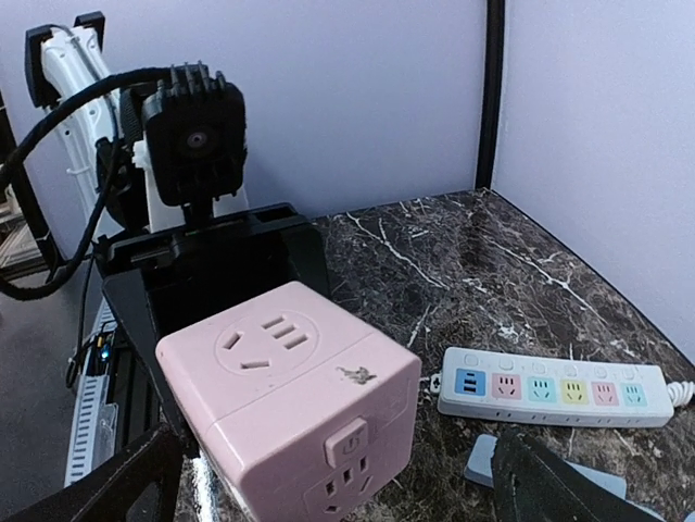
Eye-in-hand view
Prompt: Scanning the image from left to right, would you reach the white power strip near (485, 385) before or after the gripper?
Response: after

Prompt: If the gripper swept sideways toward the white power strip, which of its sides, right or left, would the gripper reach first, as seen from the camera?
Response: left

Prompt: Considering only the pink adapter block near (295, 394) and the white power strip, is the white power strip in the foreground or the background?
Response: the background

